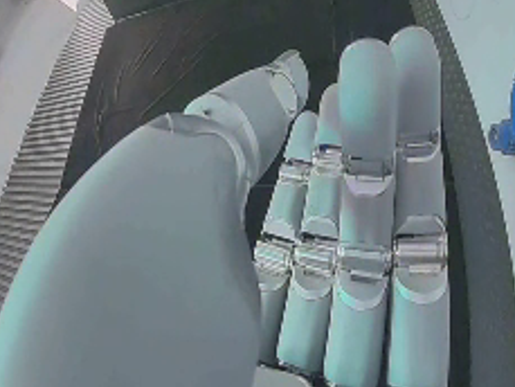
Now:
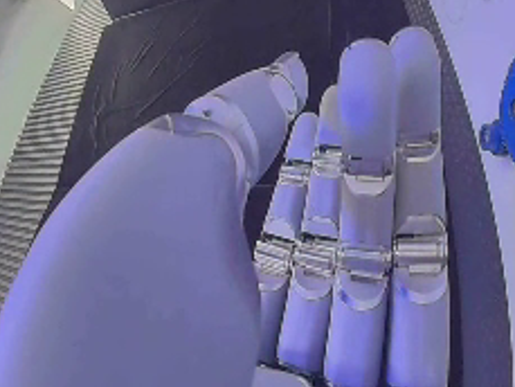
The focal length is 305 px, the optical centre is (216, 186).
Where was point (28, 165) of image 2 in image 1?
[31, 166]
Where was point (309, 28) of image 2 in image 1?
[311, 26]
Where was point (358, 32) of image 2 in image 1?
[360, 31]
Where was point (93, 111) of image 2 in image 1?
[96, 112]
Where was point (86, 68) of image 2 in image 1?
[89, 69]
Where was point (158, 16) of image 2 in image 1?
[161, 17]
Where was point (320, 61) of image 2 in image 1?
[322, 60]
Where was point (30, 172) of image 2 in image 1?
[34, 173]
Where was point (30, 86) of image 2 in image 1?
[33, 88]
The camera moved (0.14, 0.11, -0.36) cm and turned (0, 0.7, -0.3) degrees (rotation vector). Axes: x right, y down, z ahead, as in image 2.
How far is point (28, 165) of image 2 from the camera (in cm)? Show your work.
Same point in image 1: (31, 166)
Lens distortion: too large to triangulate
Depth by eye ~ 123.3 cm
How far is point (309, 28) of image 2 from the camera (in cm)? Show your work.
Same point in image 1: (311, 26)
Lens distortion: too large to triangulate
Depth by eye ~ 92.9 cm
